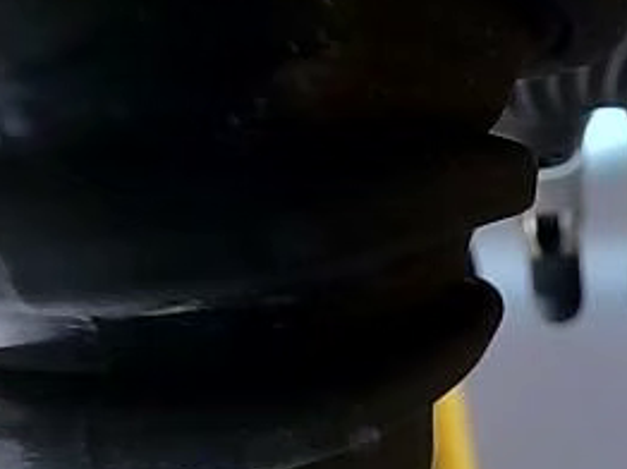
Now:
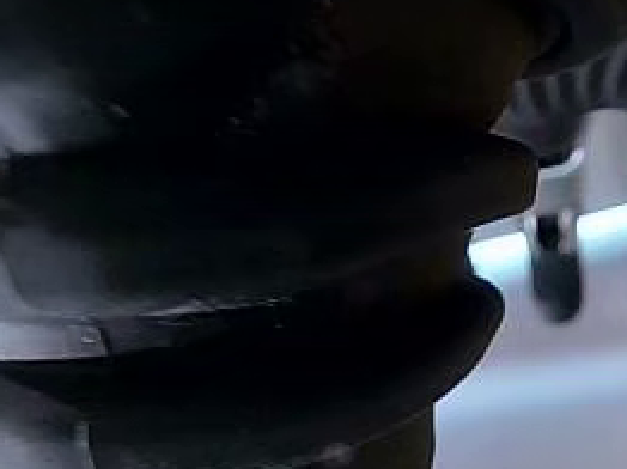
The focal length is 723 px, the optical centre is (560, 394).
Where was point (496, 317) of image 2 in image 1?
on the gripper
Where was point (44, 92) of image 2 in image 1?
on the gripper
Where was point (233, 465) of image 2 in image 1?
on the gripper
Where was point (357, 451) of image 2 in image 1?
on the gripper
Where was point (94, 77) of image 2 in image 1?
on the gripper
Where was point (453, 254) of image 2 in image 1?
on the gripper
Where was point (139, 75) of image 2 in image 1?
on the gripper
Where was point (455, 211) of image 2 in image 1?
on the gripper
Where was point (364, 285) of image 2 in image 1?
on the gripper
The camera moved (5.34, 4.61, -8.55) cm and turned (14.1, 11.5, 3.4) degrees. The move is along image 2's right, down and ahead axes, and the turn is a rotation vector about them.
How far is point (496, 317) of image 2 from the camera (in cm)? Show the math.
Same point in image 1: it moves with the camera, so can't triangulate
Depth ≈ 7.7 cm
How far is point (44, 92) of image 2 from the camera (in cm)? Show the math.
Same point in image 1: it moves with the camera, so can't triangulate
Depth ≈ 4.4 cm
